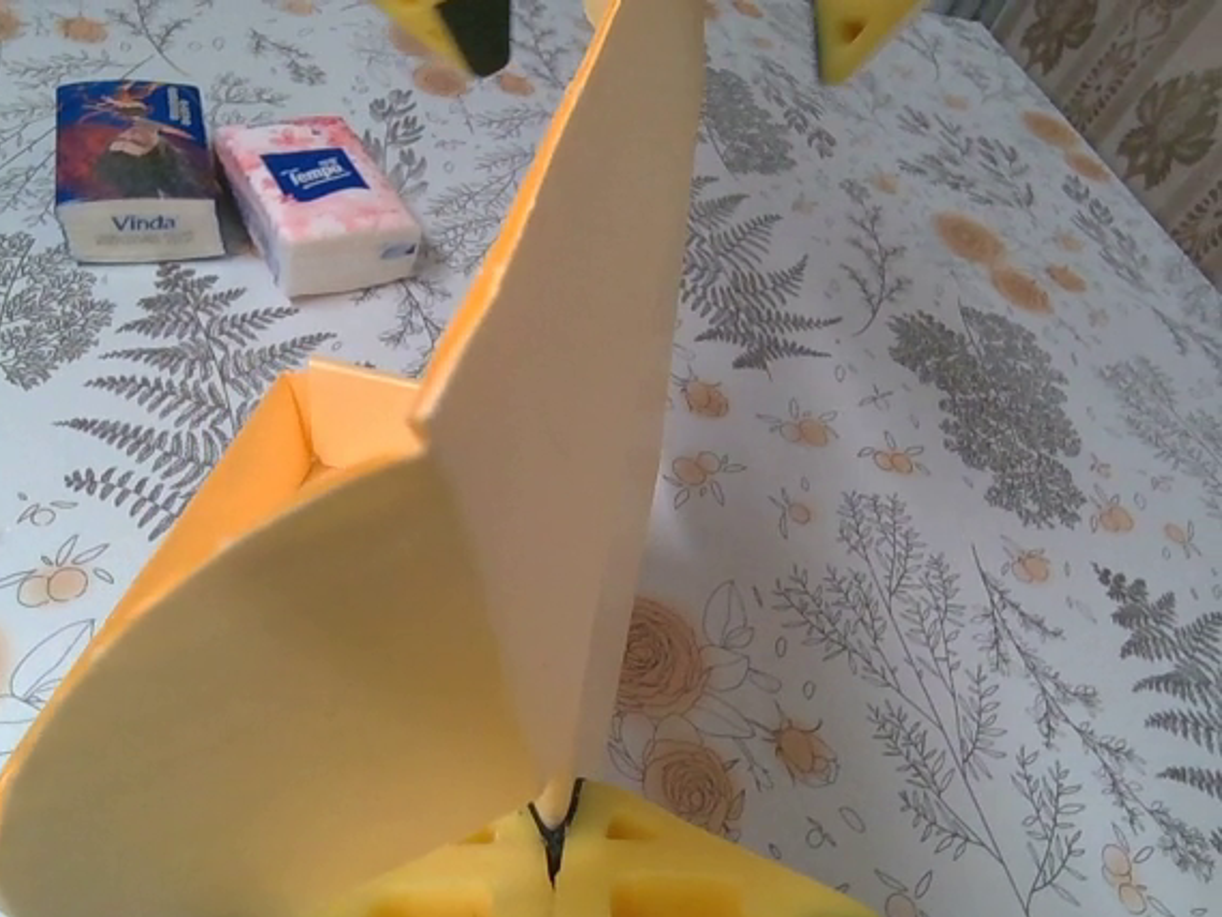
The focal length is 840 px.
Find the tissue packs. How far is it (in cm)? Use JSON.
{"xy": [318, 202], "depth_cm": 30.0}
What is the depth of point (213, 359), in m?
0.29
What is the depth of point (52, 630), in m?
0.22
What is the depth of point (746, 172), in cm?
43.1
